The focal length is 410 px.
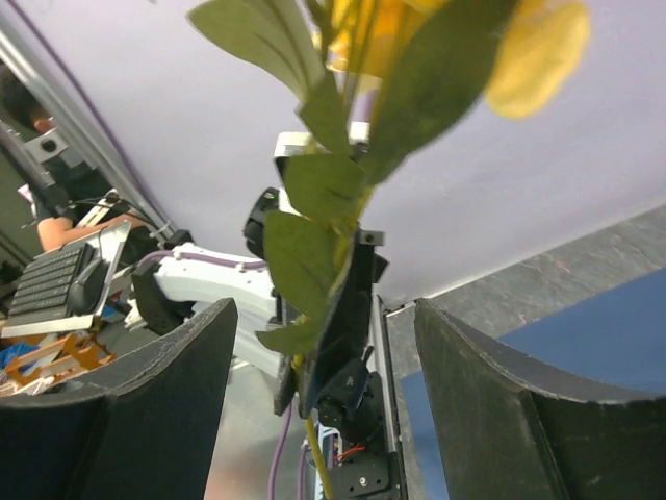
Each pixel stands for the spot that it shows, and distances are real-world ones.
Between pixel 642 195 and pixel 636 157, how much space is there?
0.069 metres

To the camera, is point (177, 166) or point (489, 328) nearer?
point (489, 328)

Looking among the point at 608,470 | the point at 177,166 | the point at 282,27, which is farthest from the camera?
the point at 177,166

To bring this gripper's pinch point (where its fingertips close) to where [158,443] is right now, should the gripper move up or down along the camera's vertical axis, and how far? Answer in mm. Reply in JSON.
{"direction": "down", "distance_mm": 18}

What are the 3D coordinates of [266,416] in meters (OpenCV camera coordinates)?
(-0.119, 0.306, 0.752)

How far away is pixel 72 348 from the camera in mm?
2335

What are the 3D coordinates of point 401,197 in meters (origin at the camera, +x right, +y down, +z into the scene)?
(0.130, -0.100, 0.759)

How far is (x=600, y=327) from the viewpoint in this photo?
55.9cm

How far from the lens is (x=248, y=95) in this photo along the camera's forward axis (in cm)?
65.7

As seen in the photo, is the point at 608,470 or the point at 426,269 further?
the point at 426,269

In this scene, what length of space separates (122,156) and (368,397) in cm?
59.5

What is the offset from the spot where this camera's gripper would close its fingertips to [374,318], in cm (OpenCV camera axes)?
(8.8, 11.5, 67.3)

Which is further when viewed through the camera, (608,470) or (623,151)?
(623,151)

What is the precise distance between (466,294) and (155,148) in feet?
2.017

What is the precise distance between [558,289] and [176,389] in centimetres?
68.8

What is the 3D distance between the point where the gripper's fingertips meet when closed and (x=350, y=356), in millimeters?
155

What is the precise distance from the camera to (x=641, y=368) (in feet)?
1.612

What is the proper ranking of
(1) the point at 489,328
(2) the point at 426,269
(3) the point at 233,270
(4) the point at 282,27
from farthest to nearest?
(2) the point at 426,269, (1) the point at 489,328, (3) the point at 233,270, (4) the point at 282,27

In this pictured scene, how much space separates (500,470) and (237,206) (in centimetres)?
72.9

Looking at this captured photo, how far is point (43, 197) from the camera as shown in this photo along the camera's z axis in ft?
2.107

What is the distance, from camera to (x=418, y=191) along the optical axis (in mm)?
752

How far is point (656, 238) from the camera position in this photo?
631mm

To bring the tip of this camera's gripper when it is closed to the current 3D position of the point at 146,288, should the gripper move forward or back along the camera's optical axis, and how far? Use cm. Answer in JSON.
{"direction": "forward", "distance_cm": 35.1}

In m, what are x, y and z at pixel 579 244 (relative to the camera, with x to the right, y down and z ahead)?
(0.431, -0.012, 0.702)

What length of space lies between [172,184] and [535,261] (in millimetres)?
671

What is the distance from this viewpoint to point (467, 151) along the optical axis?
2.333 feet

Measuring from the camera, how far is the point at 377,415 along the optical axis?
2.011 feet
